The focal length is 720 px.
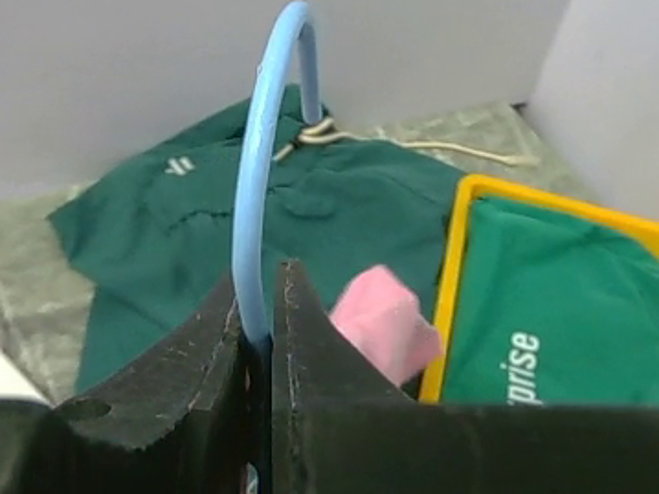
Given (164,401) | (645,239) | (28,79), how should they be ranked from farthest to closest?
(645,239) > (28,79) > (164,401)

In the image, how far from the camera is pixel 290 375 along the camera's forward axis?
88 mm

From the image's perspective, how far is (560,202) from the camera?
2.046ft

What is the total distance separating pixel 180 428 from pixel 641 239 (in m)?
0.62

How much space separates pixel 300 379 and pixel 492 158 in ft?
2.25

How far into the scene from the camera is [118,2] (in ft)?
1.80

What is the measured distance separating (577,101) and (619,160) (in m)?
0.08

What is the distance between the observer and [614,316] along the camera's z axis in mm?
567

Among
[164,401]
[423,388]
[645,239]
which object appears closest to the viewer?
[164,401]

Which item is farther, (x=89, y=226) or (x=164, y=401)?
(x=89, y=226)

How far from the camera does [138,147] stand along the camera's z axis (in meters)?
0.66

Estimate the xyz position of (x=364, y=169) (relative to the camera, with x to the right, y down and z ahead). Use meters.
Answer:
(0.030, -0.069, 0.643)

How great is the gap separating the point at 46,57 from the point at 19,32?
0.03 meters

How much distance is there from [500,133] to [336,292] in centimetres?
31.1

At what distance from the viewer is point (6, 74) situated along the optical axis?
0.55 metres

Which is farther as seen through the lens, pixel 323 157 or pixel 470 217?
pixel 323 157

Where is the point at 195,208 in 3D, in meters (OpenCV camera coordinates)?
(-0.110, -0.032, 0.588)

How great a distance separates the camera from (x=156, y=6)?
562 mm

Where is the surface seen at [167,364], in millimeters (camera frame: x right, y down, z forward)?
(-20, 15, 91)

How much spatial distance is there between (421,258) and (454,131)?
0.728 feet

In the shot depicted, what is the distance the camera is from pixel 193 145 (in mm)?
656

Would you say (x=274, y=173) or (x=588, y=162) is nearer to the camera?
(x=274, y=173)

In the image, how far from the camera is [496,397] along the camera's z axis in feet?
1.70
